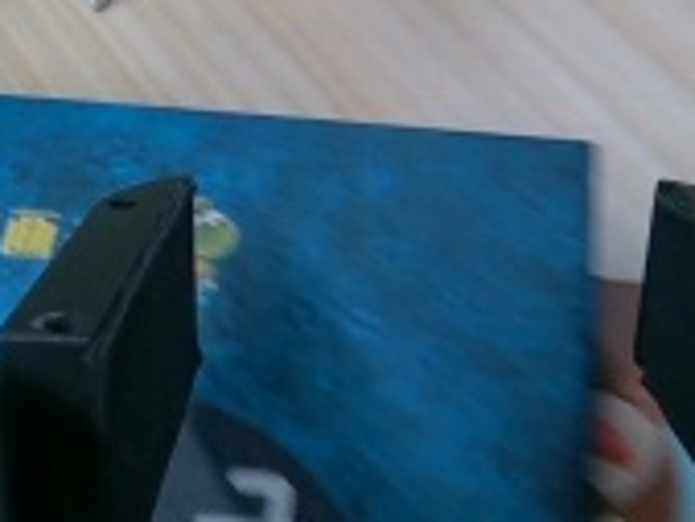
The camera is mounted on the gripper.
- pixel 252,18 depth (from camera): 7.2 inches.
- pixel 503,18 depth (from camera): 7.0 inches.
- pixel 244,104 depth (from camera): 6.9 inches.
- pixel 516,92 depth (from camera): 6.7 inches.
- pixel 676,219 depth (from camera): 3.6 inches.
